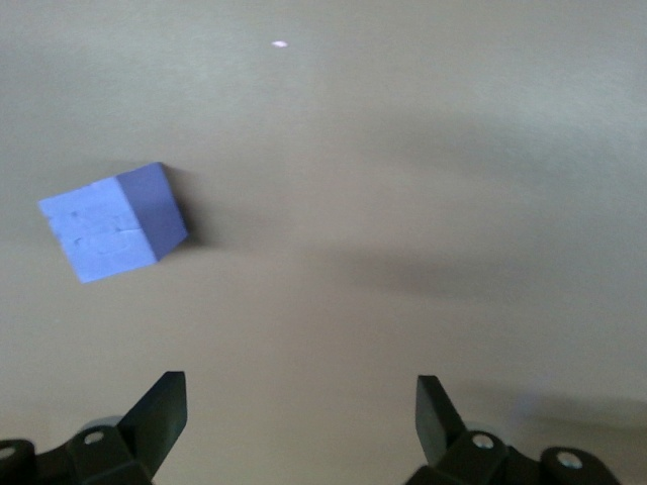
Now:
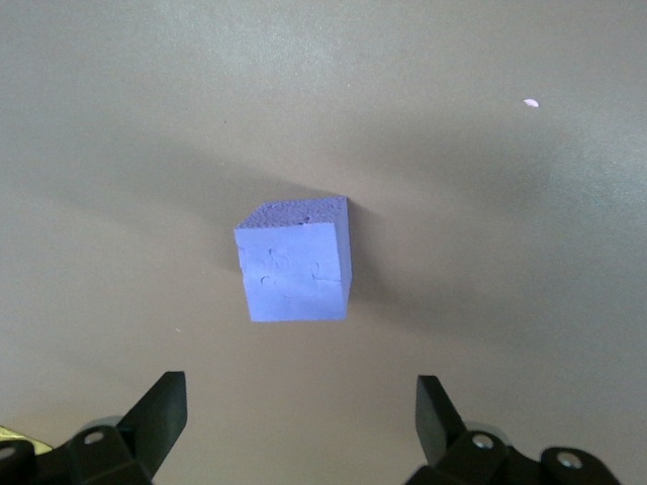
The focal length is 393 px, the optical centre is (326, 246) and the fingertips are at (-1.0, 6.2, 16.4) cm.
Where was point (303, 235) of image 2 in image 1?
[95, 193]
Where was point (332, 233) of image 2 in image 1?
[116, 186]
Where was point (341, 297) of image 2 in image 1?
[147, 242]
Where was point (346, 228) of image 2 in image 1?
[162, 188]
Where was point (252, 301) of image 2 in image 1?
[75, 264]
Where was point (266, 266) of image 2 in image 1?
[75, 229]
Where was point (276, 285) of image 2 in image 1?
[90, 244]
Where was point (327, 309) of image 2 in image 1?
[139, 257]
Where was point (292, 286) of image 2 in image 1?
[104, 241]
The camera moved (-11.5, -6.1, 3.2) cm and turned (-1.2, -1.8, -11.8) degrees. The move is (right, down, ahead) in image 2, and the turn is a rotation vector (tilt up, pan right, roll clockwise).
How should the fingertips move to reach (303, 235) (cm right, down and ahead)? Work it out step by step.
Same point in image 1: (95, 193)
Lens distortion: small
With the camera's turn undone = (95, 193) rotated by (1.2, 1.8, 11.8) degrees = (127, 141)
Parallax in x = 127 - 303 = -176 px
Pixels from centre = 127 - 326 = -199 px
Depth = (focal length * move right - pixels from centre * move ahead) / parallax = (393 * (-11.5) - (-199) * 3.2) / (-176) = (-4519.5 - (-636.8)) / (-176) = -3882.7 / (-176) = 22.1 cm
Right of the camera = (x - centre x) * depth / focal length = (303 - 326) * 22.1 / 393 = -1.3 cm
Down from the camera = (y - centre y) * depth / focal length = (235 - 246) * 22.1 / 393 = -0.6 cm
Offset = (right, down, depth) - fingertips = (-1.3, -0.6, 22.1) - (-1.0, 6.2, 16.4) = (-0.3, -6.8, 5.7) cm
Is that point where the fingertips would close? no
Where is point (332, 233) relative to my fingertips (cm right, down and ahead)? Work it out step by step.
Same point in image 1: (116, 186)
Lens distortion: small
With the camera's turn undone = (116, 186) rotated by (1.2, 1.8, 11.8) degrees = (148, 139)
Parallax in x = 148 - 332 = -184 px
Pixels from centre = 148 - 326 = -178 px
Depth = (focal length * move right - pixels from centre * move ahead) / parallax = (393 * (-11.5) - (-178) * 3.2) / (-184) = (-4519.5 - (-569.6)) / (-184) = -3949.9 / (-184) = 21.5 cm
Right of the camera = (x - centre x) * depth / focal length = (332 - 326) * 21.5 / 393 = 0.3 cm
Down from the camera = (y - centre y) * depth / focal length = (233 - 246) * 21.5 / 393 = -0.7 cm
Offset = (right, down, depth) - fingertips = (0.3, -0.7, 21.5) - (-1.0, 6.2, 16.4) = (1.3, -6.9, 5.1) cm
Is that point where the fingertips would close? no
